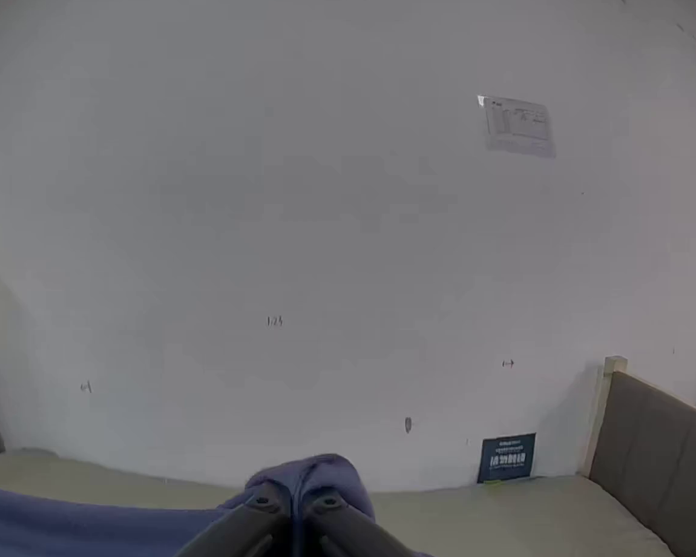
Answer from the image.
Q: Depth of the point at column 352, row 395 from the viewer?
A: 33.3 inches
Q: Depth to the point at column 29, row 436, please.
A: 32.3 inches
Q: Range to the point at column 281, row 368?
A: 33.0 inches
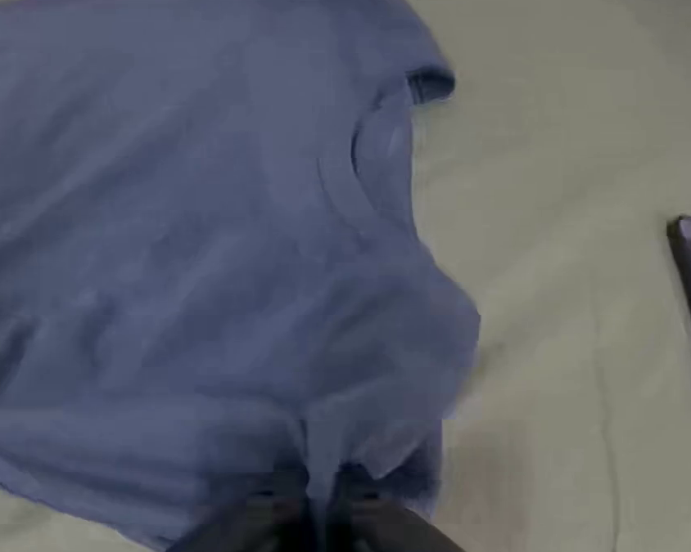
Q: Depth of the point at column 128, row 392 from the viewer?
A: 6.2 inches
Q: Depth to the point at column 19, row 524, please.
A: 5.6 inches
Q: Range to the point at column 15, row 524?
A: 5.6 inches
